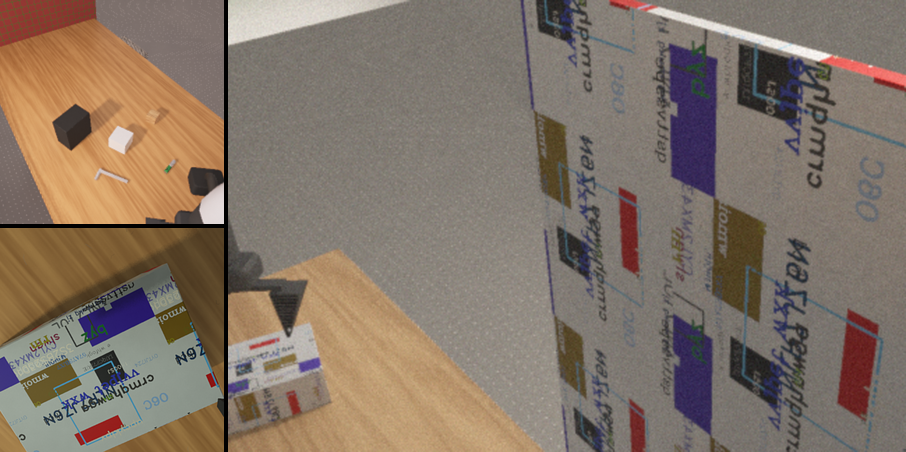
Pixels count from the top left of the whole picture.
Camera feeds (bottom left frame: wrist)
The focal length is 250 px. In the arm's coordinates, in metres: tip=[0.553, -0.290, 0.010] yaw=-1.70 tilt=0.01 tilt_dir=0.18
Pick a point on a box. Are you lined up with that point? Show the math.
Box: at (103, 370)
Where the gripper would land: (102, 371)
Offset right in the picture ≈ 0.001 m
Offset up in the picture ≈ 0.000 m
Picture right, in the arm's axes = (cos(yaw), sin(yaw)) = (cos(-1.70), sin(-1.70)) = (-0.129, -0.992)
Picture up, in the arm's axes = (-sin(yaw), cos(yaw)) = (0.992, -0.129)
Move = offset right × picture right + offset up × picture up = 0.001 × (-0.129, -0.992) + 0.000 × (0.992, -0.129) = (0.000, -0.001) m
Goal = tip + move = (0.553, -0.290) + (0.000, -0.001) = (0.553, -0.291) m
Distance to move = √(0.000² + (-0.001)²) = 0.001 m
Lined up (within 0.02 m)? 0.001 < 0.02, so yes
